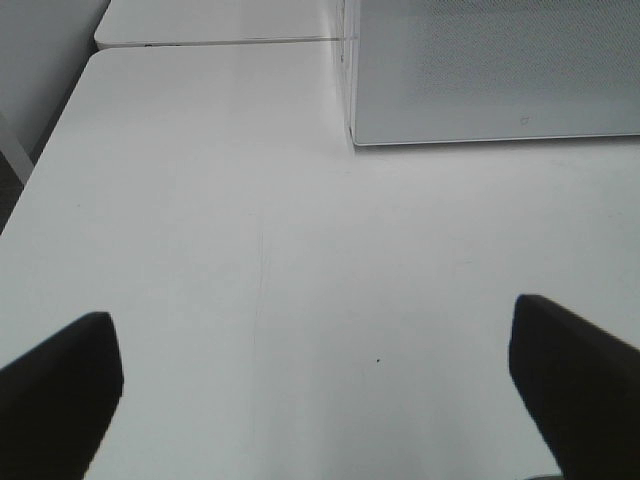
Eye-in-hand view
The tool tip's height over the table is 24.6cm.
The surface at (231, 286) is 0.0cm above the table.
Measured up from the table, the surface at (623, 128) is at 2.0cm.
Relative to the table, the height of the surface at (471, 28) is 14.0cm.
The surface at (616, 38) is 12.4cm above the table.
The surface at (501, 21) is 14.5cm above the table.
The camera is 35.7cm above the table.
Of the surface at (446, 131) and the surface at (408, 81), the surface at (446, 131) is lower.
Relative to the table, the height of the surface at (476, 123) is 3.5cm.
